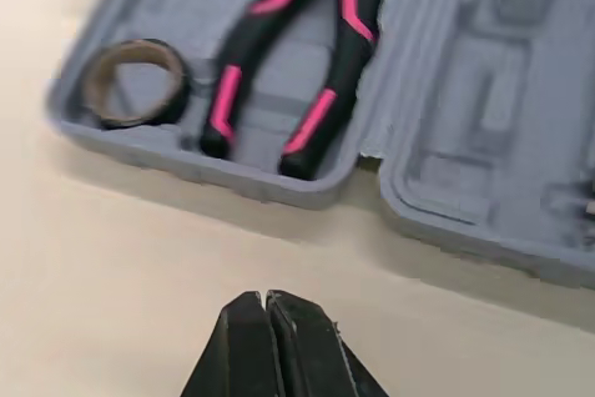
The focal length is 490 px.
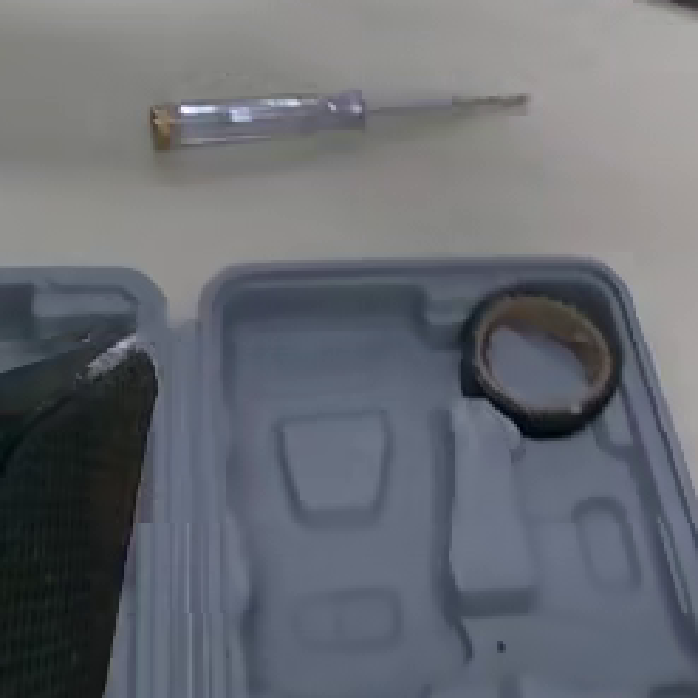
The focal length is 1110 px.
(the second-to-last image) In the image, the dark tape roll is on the left.
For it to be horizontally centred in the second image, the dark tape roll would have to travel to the left.
